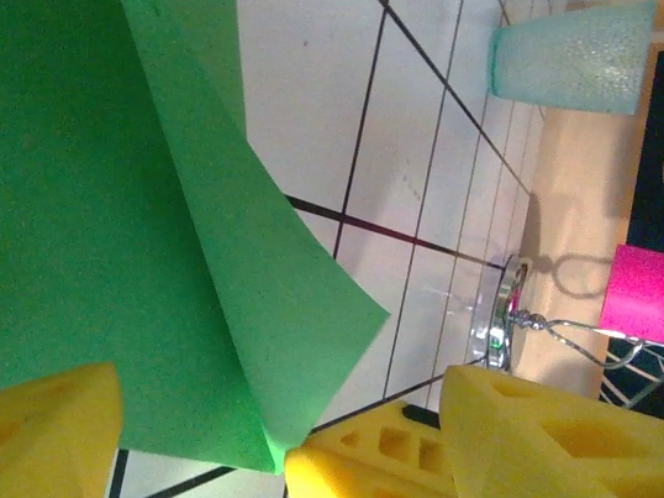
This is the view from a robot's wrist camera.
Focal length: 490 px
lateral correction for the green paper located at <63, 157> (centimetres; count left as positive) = 5
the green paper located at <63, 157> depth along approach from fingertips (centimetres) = 3
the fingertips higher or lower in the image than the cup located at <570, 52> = lower
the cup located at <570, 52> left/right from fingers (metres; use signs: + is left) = -0.20
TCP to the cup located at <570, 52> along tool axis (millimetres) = 279
